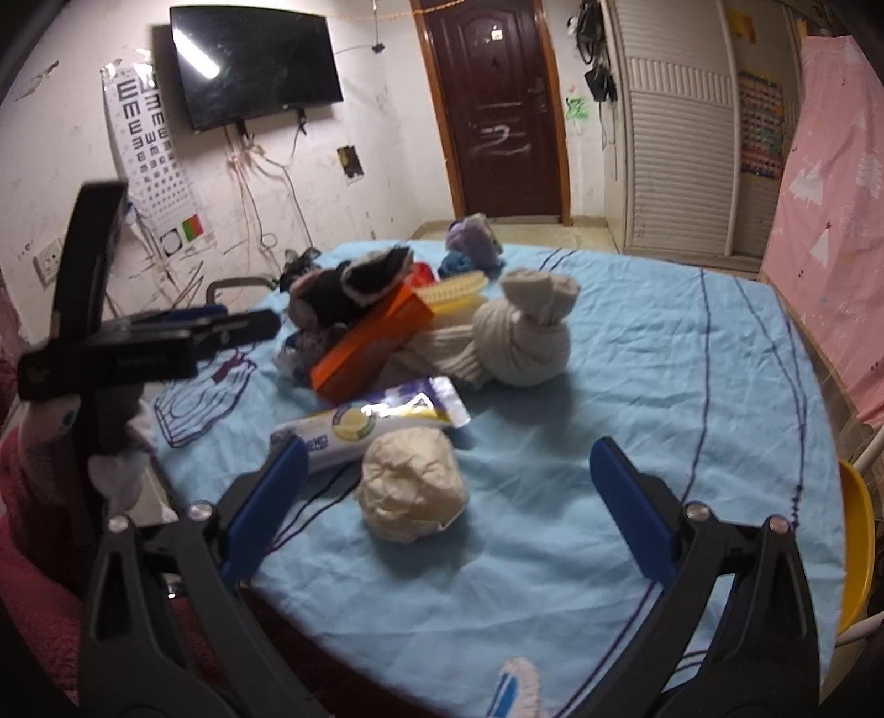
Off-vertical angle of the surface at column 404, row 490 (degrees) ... 69
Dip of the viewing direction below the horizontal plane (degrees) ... 39
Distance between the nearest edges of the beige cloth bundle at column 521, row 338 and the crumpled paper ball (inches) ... 2
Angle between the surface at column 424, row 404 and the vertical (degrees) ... 78
